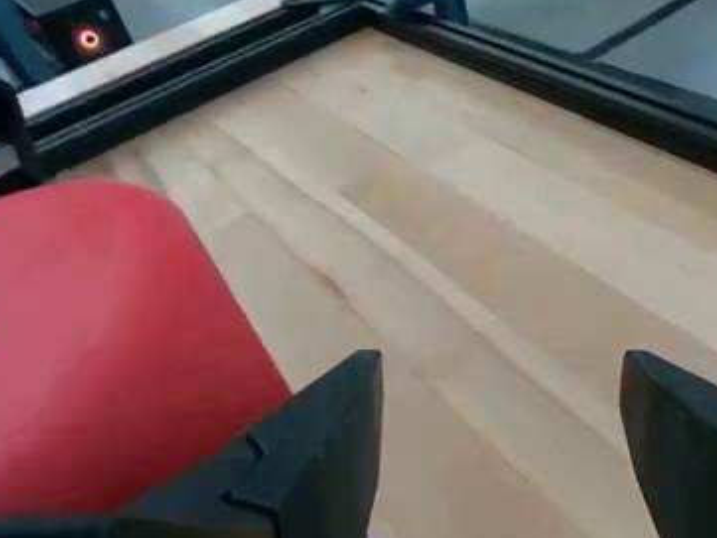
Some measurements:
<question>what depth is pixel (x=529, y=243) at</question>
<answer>About 318 millimetres.</answer>
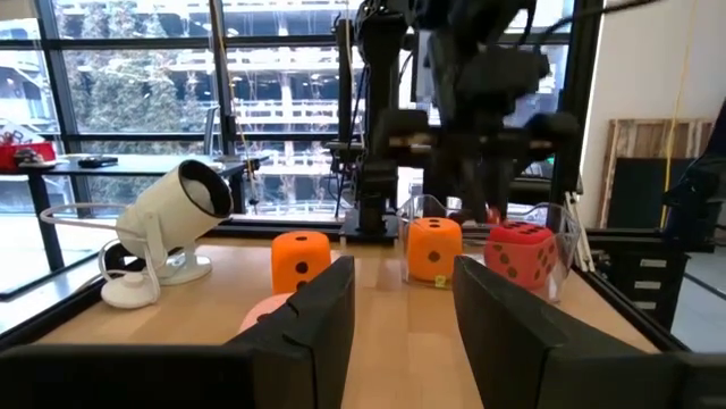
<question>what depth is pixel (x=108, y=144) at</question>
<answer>About 3258 millimetres.</answer>
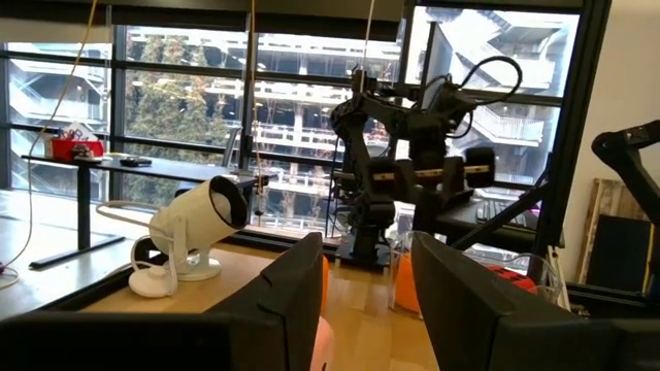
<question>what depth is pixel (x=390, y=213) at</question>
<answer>About 716 millimetres.</answer>
